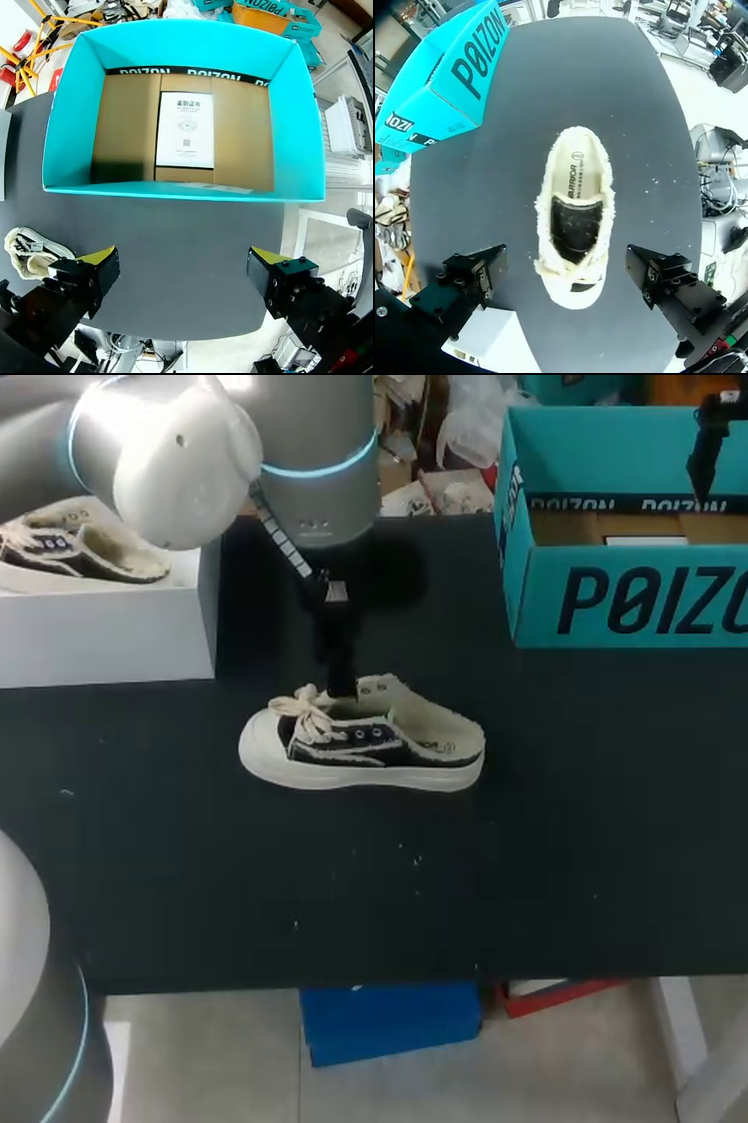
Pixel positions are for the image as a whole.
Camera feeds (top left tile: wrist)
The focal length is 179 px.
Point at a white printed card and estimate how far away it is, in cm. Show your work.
Pixel: (186, 130)
Opposite edges: (158, 129), (213, 131)
Span in the image = √((213 - 158)² + (131 - 129)²) = 55 px
Actual span ≈ 11.1 cm
Depth = focal length · actual span / span in the image = 179 · 11.1 / 55 = 36.1 cm
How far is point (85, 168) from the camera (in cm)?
31.3
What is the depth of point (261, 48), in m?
0.23
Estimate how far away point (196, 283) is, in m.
0.35
